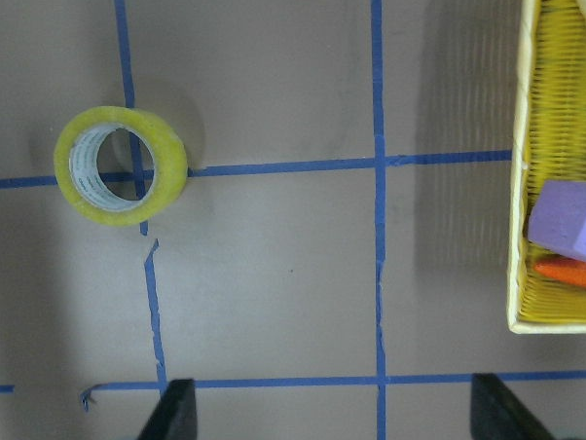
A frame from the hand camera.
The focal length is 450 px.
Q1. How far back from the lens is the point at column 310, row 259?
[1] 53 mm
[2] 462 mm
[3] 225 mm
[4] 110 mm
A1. 2

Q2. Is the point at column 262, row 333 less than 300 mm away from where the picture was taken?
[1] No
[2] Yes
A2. 1

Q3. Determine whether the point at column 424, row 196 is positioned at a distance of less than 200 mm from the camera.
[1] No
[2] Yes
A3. 1

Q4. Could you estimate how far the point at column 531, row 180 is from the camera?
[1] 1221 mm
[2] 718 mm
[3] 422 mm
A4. 3

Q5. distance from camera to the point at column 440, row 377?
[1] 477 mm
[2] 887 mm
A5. 1

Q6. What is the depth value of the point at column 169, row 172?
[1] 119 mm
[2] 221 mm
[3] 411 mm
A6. 3

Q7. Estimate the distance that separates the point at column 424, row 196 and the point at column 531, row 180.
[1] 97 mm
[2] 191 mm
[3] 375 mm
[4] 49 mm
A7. 1

